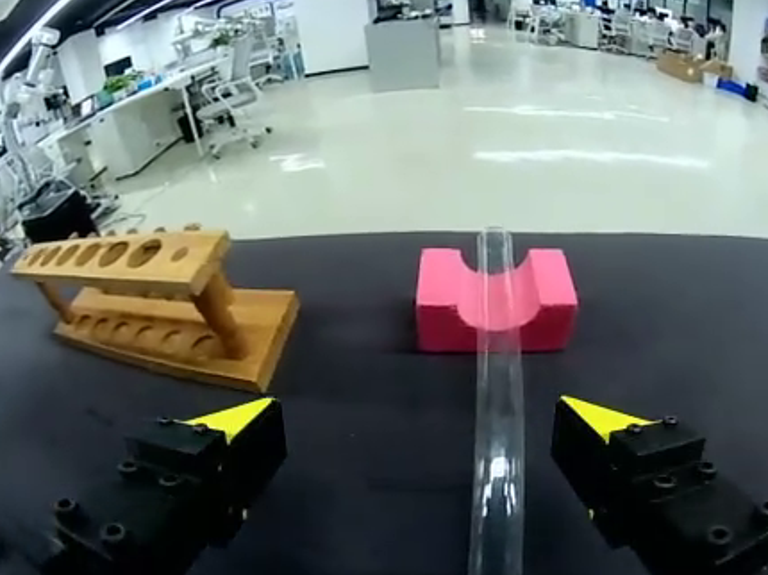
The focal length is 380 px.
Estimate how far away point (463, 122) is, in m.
2.73
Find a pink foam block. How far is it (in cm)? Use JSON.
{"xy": [449, 306], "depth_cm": 17.7}
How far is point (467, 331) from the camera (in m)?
0.19
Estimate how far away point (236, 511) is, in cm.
6.9
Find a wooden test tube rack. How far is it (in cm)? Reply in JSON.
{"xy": [156, 306], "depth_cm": 21.7}
